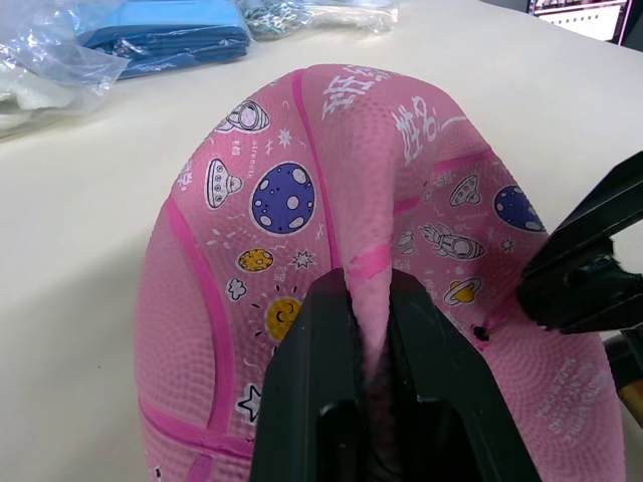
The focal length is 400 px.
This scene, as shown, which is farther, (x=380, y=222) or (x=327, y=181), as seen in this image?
(x=327, y=181)

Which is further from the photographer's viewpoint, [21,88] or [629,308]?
[21,88]

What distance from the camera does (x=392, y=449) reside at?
0.216 ft

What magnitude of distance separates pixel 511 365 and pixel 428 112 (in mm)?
78

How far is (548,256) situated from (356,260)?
7.8 cm

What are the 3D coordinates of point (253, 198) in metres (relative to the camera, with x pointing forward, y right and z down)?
(0.119, -0.021, -0.014)

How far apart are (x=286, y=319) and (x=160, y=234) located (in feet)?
0.162

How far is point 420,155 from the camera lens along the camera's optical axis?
11.0cm

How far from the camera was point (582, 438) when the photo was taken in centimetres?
10.0

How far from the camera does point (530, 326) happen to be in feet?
0.395

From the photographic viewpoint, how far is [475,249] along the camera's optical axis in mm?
131

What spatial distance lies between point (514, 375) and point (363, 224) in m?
0.076

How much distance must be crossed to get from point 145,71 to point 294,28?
209mm

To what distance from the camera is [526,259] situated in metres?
0.127

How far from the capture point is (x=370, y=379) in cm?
6.6

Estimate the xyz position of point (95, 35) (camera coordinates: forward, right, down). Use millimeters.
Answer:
(386, -226, -208)

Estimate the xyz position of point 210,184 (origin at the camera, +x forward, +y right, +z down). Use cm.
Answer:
(12.1, -3.4, -1.8)

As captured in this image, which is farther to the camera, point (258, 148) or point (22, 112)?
point (22, 112)

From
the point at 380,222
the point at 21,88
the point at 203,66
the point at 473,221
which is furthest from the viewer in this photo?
the point at 203,66

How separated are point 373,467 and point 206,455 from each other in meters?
0.041

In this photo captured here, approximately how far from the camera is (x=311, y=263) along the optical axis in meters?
0.111

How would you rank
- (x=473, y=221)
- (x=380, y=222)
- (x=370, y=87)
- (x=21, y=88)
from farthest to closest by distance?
1. (x=21, y=88)
2. (x=473, y=221)
3. (x=370, y=87)
4. (x=380, y=222)

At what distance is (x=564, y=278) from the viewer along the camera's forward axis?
0.381 ft
